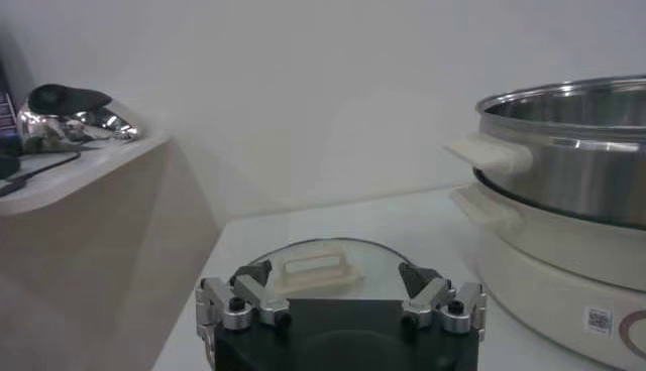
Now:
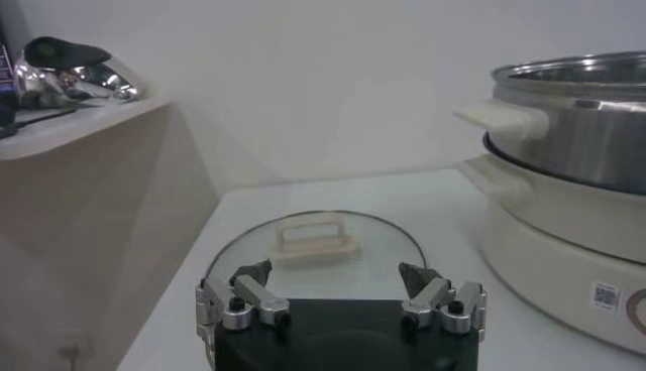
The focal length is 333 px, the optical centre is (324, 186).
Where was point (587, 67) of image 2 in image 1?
[566, 92]
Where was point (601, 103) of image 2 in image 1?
[578, 142]
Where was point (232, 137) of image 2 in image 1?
[231, 169]
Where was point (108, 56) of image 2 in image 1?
[108, 100]
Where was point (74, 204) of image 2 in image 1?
[76, 241]
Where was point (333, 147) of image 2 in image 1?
[330, 174]
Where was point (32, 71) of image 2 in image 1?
[35, 116]
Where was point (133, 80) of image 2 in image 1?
[133, 120]
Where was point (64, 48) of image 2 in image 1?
[66, 95]
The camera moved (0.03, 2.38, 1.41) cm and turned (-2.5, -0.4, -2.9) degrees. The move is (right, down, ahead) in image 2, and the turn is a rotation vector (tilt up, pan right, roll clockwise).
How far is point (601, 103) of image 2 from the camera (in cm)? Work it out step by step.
Same point in image 1: (578, 142)
Lens distortion: small
Corrected for the turn = (578, 142) rotated by (2.5, 0.4, 2.9) degrees = (586, 140)
Parallax in y = 140 - 103 = 37 px
Pixels from centre = 140 - 186 = -46 px
Depth = (focal length · move down - pixels from centre · move ahead) / parallax = (333 · 2.38 - (-46) · 1.41) / 37 = (792.54 - (-64.86)) / 37 = 857.4 / 37 = 23.2 cm
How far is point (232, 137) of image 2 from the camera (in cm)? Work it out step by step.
Same point in image 1: (231, 169)
Lens distortion: small
Corrected for the turn = (231, 169) rotated by (2.5, 0.4, 2.9) degrees = (235, 150)
Parallax in y = 150 - 137 = 13 px
Pixels from centre = 150 - 186 = -36 px
Depth = (focal length · move down - pixels from centre · move ahead) / parallax = (333 · 2.38 - (-36) · 1.41) / 13 = (792.54 - (-50.76)) / 13 = 843.3 / 13 = 64.9 cm
